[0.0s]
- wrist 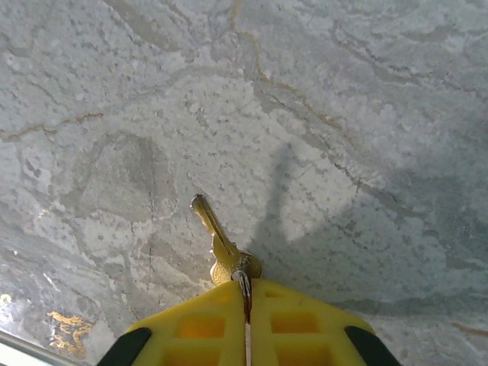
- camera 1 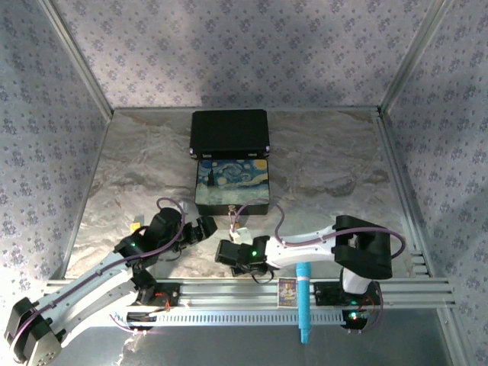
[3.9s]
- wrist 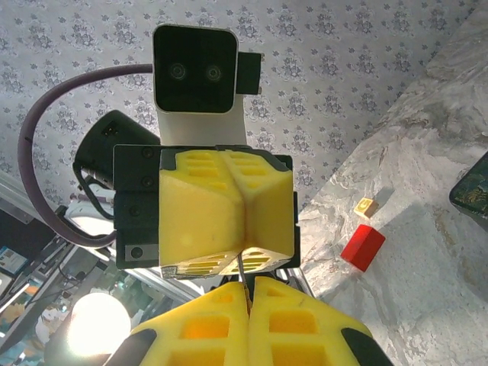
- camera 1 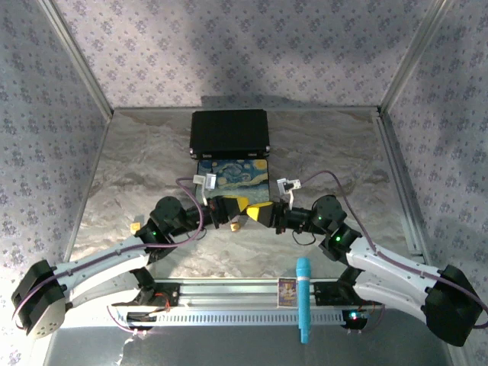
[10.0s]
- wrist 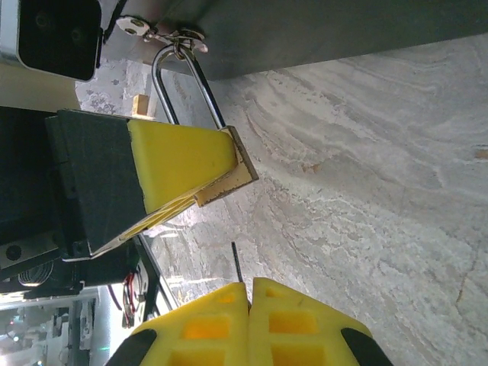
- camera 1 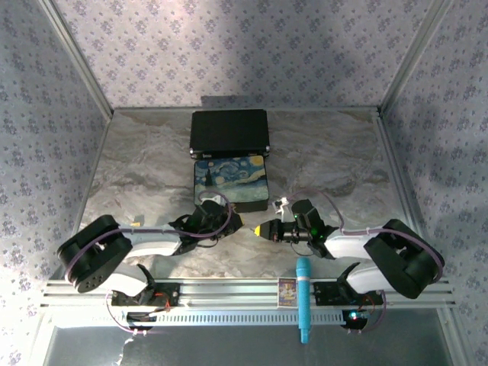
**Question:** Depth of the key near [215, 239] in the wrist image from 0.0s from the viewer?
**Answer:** 9.4 centimetres.

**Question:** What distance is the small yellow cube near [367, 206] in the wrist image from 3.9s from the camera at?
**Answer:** 48.9 centimetres.

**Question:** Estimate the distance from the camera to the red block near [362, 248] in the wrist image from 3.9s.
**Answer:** 42.2 centimetres.

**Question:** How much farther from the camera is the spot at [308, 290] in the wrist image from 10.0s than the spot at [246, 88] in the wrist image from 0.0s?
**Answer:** 5.5 centimetres.

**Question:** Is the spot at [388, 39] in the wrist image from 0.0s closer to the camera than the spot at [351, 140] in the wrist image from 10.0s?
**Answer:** Yep.

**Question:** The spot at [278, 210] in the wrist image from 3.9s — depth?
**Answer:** 9.9 centimetres.

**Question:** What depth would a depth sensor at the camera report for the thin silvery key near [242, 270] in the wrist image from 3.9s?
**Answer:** 9.4 centimetres.

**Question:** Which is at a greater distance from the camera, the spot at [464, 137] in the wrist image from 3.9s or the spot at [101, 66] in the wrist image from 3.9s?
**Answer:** The spot at [101, 66] in the wrist image from 3.9s.

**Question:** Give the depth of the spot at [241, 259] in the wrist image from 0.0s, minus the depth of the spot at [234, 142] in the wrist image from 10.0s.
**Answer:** -3.0 centimetres.

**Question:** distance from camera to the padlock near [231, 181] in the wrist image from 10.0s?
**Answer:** 12.4 centimetres.

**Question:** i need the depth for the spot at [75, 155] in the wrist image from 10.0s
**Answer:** 11.4 centimetres.

